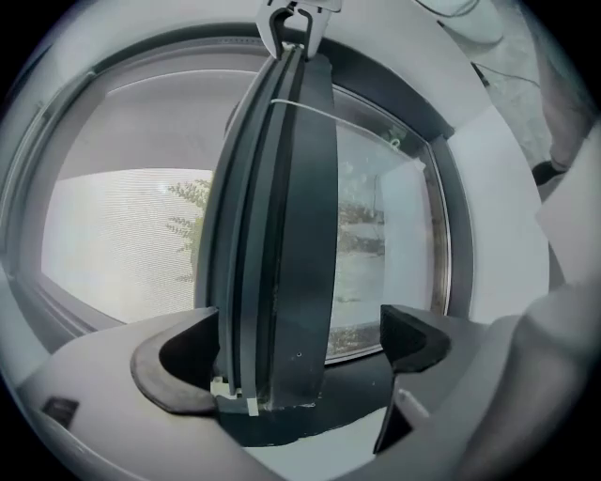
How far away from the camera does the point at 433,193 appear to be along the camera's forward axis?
0.47 meters

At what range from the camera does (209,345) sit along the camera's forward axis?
0.185ft

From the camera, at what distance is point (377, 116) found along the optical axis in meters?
0.40

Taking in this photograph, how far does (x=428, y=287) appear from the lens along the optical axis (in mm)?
440

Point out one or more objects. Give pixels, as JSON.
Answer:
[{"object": "bar", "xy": [273, 235]}]
